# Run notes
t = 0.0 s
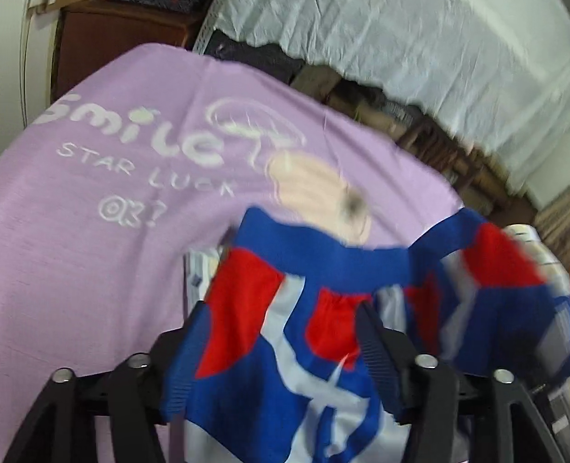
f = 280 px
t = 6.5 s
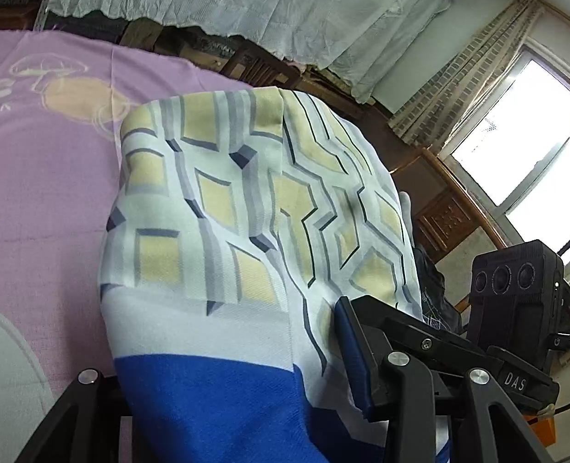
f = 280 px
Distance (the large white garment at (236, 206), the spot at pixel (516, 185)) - 187 centimeters
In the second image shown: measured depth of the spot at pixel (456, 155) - 157 centimeters
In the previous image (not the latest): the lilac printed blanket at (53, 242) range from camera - 16 centimeters
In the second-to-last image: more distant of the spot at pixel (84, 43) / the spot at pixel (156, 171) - the spot at pixel (84, 43)
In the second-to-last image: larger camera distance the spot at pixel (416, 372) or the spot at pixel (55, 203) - the spot at pixel (55, 203)
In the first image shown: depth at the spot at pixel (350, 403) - 19 centimeters
